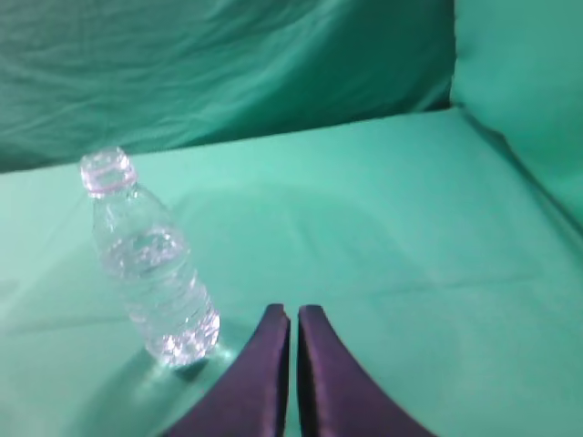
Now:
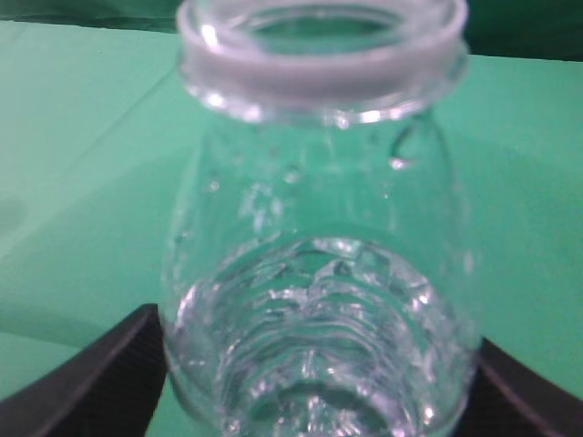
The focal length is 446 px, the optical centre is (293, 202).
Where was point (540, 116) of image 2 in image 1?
[309, 160]
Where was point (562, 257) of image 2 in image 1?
[304, 228]
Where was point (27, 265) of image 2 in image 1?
[24, 307]
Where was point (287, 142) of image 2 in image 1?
[167, 207]
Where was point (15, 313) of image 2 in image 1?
[24, 329]
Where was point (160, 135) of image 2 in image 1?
[88, 222]
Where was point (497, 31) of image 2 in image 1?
[291, 113]
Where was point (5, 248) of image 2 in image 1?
[8, 303]
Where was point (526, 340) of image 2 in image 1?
[281, 267]
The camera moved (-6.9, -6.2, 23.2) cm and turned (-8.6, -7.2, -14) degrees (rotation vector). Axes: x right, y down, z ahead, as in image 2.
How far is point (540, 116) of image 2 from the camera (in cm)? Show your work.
Same point in image 1: (309, 160)
Lens distortion: small
Corrected for the turn = (309, 160) rotated by (8.6, 7.2, 14) degrees = (385, 103)
Parallax in x = 385 - 540 = -155 px
Pixels from centre = 385 - 293 = 92 px
Depth = (focal length · move right - pixels from centre · move ahead) / parallax = (446 · (-6.9) - 92 · 23.2) / (-155) = (-3077.4 - 2134.4) / (-155) = -5211.8 / (-155) = 33.6 cm
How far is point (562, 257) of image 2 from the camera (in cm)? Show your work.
Same point in image 1: (304, 228)
Lens distortion: small
Corrected for the turn = (304, 228) rotated by (8.6, 7.2, 14) degrees = (362, 170)
Parallax in x = 362 - 562 = -200 px
Pixels from centre = 362 - 293 = 69 px
Depth = (focal length · move right - pixels from centre · move ahead) / parallax = (446 · (-6.9) - 69 · 23.2) / (-200) = (-3077.4 - 1600.8) / (-200) = -4678.2 / (-200) = 23.4 cm
